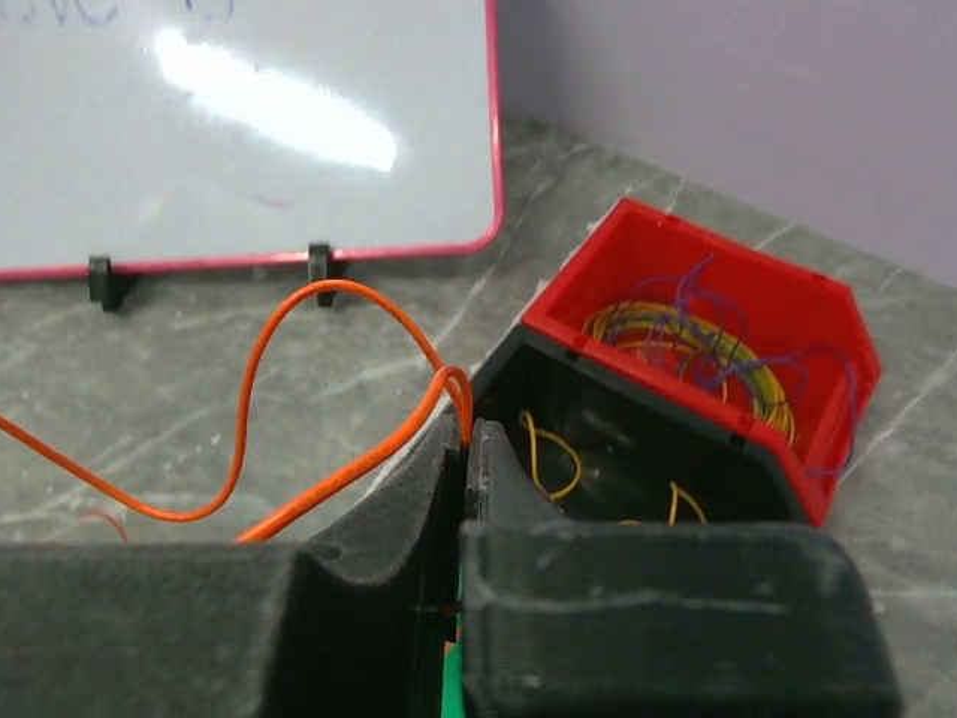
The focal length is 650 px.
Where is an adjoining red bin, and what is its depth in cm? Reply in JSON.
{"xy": [800, 310], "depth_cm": 37.6}
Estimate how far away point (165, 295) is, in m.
0.464
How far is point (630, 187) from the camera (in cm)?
52.3
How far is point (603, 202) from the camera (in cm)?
51.3
